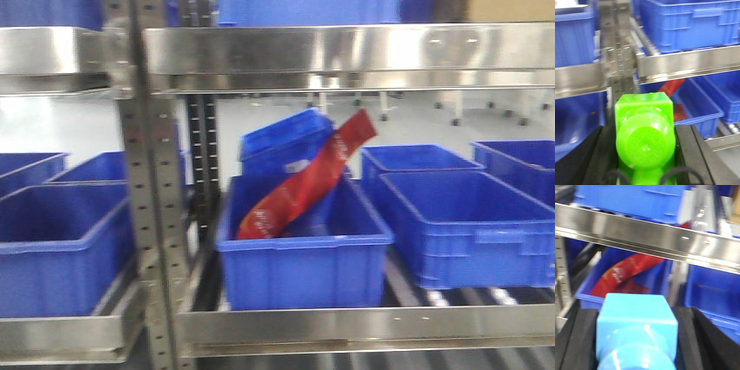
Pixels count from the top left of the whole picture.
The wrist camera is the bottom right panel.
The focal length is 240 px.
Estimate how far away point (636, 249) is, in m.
0.77
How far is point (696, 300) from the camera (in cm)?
138.9
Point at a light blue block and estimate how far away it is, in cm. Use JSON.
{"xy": [636, 345], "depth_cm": 8.5}
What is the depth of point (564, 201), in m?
0.86
